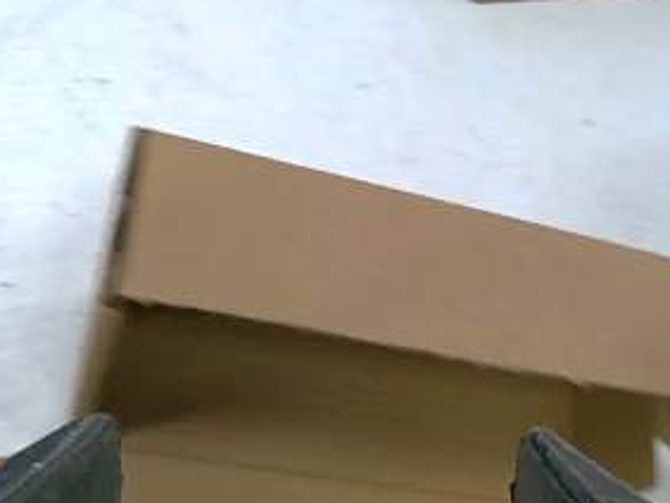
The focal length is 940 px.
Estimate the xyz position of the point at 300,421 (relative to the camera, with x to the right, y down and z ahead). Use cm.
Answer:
(-1.1, 5.7, 30.9)

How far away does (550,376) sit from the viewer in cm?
23.3

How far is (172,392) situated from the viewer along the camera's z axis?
29.2 cm

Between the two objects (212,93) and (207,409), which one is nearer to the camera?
(207,409)

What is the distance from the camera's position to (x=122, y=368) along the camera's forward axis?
0.931ft

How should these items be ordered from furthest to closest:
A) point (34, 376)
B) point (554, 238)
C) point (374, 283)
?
1. point (34, 376)
2. point (554, 238)
3. point (374, 283)

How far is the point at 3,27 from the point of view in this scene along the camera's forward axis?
0.335 metres

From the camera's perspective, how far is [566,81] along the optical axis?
415 mm

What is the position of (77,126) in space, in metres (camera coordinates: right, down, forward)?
(-0.089, -0.043, 0.329)

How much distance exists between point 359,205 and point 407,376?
10.0cm

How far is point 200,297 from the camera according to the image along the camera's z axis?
8.33 inches

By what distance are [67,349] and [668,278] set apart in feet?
0.601

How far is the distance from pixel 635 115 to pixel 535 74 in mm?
51

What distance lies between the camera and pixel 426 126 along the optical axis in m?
0.380

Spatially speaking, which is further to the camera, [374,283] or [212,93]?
[212,93]

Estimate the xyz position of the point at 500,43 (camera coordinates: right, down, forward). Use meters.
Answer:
(0.071, -0.089, 0.411)

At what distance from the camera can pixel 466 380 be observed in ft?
1.067

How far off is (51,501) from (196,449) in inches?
7.23

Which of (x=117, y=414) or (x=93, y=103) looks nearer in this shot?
(x=117, y=414)

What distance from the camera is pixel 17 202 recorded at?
12.23 inches

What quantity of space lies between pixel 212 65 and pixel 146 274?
16.5 centimetres

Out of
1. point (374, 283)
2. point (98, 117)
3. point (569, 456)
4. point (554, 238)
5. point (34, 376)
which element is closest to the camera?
point (569, 456)

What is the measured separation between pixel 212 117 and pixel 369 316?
0.495 feet
